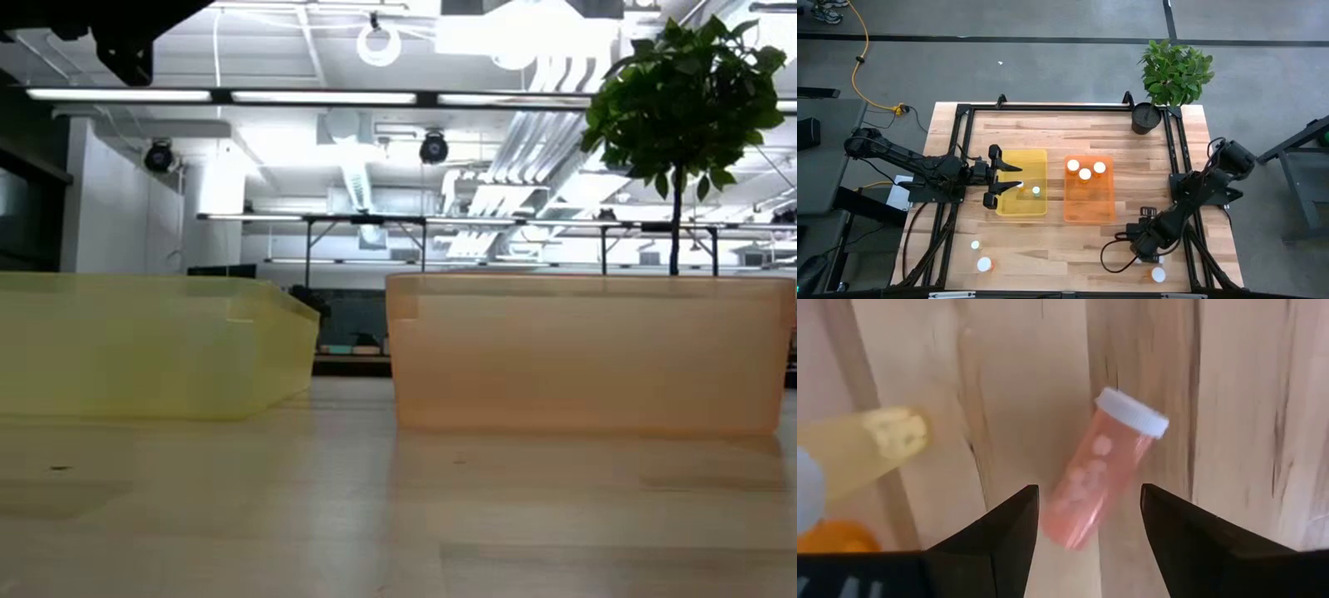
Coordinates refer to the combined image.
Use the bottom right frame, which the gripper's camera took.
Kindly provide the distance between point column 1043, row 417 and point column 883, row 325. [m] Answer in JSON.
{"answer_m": 0.07}
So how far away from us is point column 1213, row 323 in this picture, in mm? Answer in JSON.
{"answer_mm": 104}
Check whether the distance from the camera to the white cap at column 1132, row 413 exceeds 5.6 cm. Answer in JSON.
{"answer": true}
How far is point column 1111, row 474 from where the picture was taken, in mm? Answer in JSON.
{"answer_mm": 110}
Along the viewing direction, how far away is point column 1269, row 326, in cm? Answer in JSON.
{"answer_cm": 10}
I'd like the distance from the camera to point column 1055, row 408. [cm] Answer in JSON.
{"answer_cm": 11}
